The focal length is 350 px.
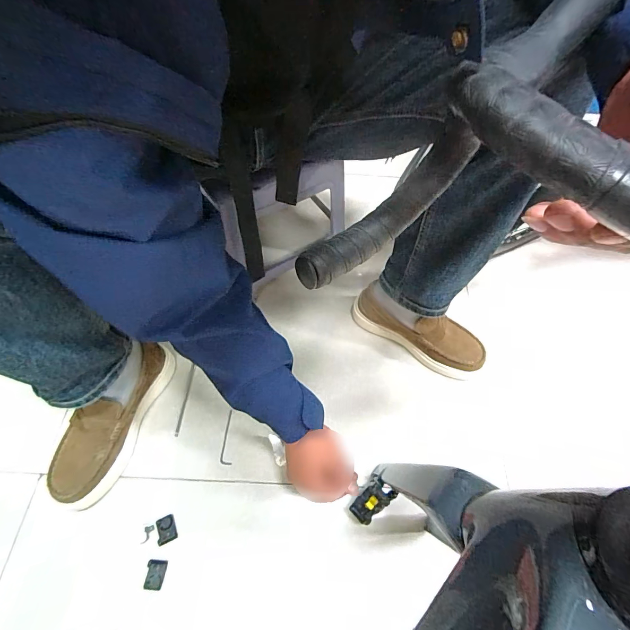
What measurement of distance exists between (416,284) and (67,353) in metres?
0.49

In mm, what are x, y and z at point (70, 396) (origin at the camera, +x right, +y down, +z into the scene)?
(-314, 105, 456)

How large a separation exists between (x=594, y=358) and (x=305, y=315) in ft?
1.98

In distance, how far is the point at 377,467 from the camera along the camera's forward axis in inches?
23.06

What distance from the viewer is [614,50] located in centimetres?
22.3

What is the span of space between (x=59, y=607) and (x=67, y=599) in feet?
0.04

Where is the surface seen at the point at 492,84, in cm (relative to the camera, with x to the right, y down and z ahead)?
(8.4, -10.9, 15.9)

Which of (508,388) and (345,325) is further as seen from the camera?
(508,388)

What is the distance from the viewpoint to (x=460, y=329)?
2.196ft

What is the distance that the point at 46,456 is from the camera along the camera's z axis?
2.668 feet

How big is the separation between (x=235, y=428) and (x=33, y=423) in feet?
1.74

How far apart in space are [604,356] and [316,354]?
1.904 feet

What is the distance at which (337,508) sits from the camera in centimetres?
58.2

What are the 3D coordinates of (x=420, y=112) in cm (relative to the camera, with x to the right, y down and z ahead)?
(12.0, -22.8, 38.2)

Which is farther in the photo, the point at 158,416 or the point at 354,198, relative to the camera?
the point at 354,198

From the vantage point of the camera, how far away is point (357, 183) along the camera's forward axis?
2.903ft

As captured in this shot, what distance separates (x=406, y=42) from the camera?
0.36 meters

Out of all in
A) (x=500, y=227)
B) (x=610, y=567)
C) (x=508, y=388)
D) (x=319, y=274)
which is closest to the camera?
(x=610, y=567)

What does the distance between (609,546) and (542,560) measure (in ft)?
0.09

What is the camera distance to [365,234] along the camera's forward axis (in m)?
0.26

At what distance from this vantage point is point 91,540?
0.56m

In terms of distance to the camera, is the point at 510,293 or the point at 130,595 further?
the point at 510,293

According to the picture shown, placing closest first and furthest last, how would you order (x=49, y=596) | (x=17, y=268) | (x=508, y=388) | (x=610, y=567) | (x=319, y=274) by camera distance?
(x=610, y=567)
(x=319, y=274)
(x=17, y=268)
(x=49, y=596)
(x=508, y=388)
